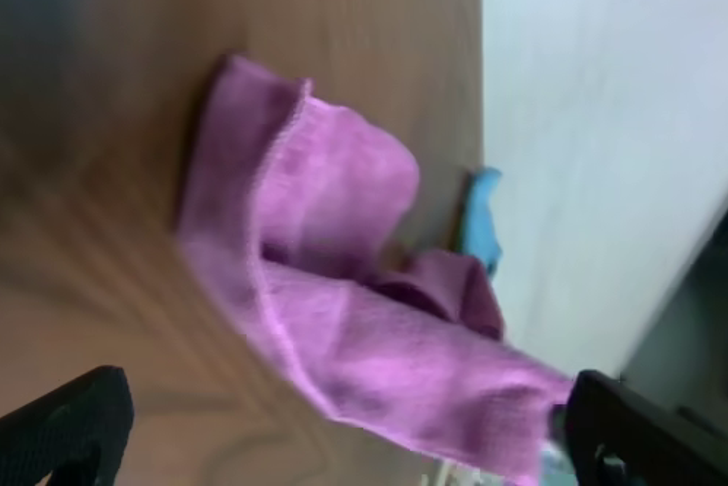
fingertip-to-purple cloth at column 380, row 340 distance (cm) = 14.8
